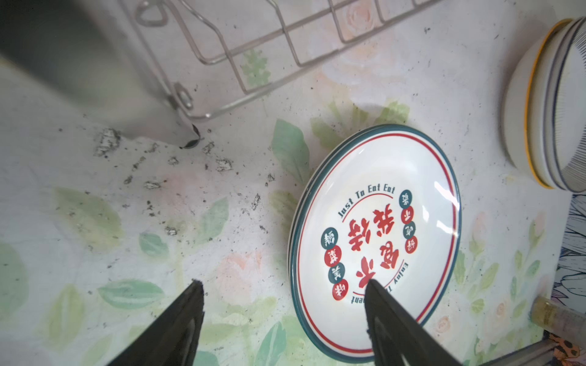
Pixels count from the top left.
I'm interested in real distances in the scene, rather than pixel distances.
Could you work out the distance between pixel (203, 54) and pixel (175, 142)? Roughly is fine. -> 6 cm
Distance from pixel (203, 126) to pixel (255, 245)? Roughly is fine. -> 9 cm
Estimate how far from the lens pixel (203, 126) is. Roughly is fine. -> 14 cm
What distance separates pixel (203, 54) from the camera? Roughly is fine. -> 14 cm
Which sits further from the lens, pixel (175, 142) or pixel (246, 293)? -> pixel (246, 293)
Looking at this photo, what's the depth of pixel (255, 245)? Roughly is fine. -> 17 cm
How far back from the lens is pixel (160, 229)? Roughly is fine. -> 14 cm
